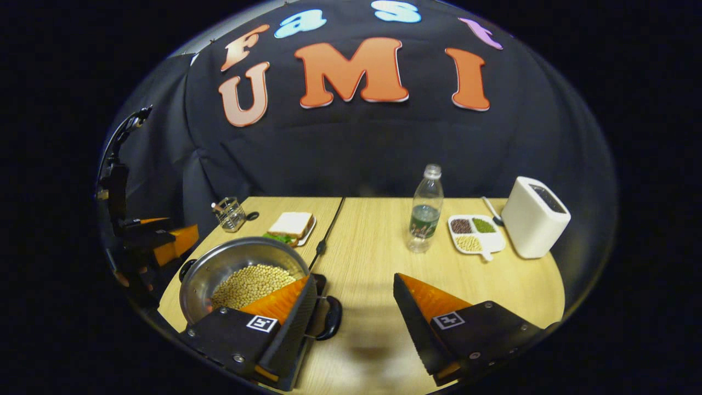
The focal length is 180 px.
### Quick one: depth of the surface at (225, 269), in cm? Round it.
Somewhere near 25 centimetres.

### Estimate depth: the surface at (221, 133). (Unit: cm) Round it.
Estimated at 50 centimetres.

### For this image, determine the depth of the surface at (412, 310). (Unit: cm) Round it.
9 centimetres or so.

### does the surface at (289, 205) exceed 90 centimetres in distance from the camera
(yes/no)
No.

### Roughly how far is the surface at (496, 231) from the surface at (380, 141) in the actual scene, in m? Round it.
The distance is about 0.43 metres.

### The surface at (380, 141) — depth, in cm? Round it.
It's 49 centimetres away.

